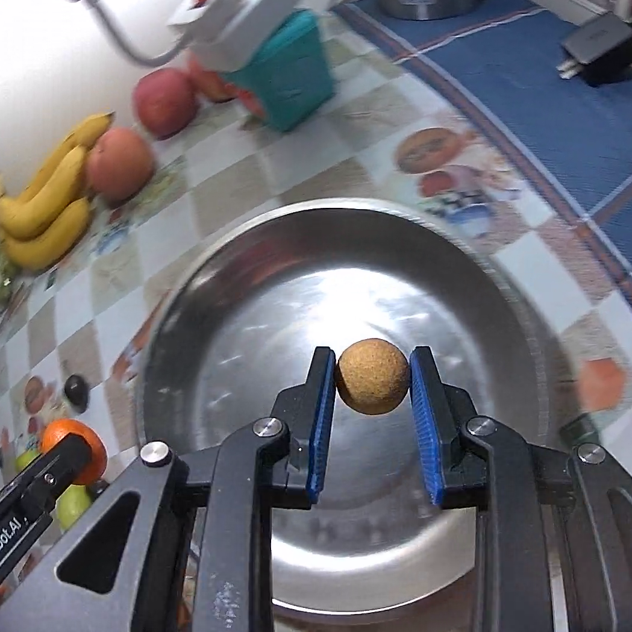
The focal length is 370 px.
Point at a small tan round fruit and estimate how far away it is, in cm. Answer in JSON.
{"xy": [371, 369], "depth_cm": 11.3}
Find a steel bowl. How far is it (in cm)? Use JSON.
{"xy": [334, 274], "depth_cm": 22.8}
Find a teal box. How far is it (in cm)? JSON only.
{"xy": [287, 78], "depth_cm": 25.9}
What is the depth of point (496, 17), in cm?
32.8
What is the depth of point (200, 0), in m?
0.178
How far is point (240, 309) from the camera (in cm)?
23.0
